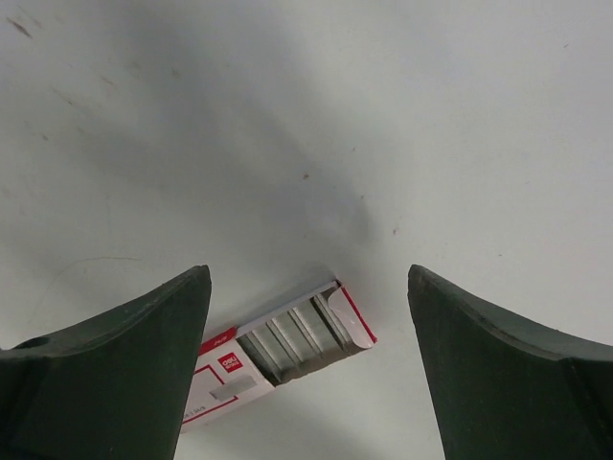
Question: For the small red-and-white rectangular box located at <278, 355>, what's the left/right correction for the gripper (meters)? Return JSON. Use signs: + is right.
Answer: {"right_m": -0.016}

